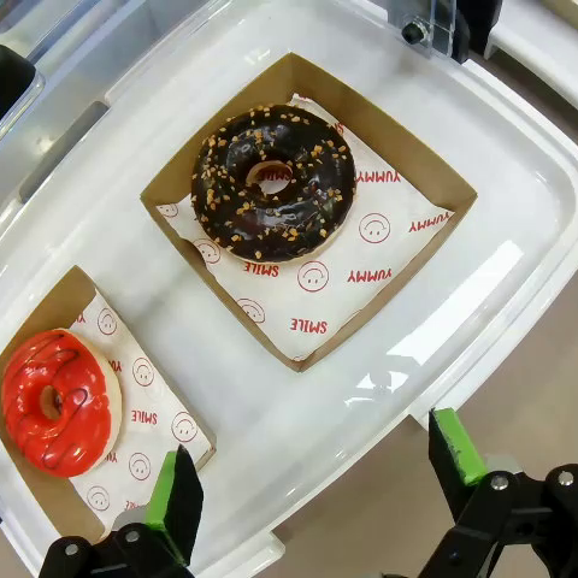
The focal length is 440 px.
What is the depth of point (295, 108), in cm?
23.1
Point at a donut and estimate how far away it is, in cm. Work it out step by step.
Position in the image: (264, 228)
Edge pixels: (192, 183), (354, 183)
Apparent size = 354 - 192 = 162 px
Actual size ≈ 8.9 cm
Distance = focal length × actual size / apparent size = 440 × 8.9 / 162 = 24.2 cm
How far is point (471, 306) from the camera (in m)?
0.218
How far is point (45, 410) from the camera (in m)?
0.254
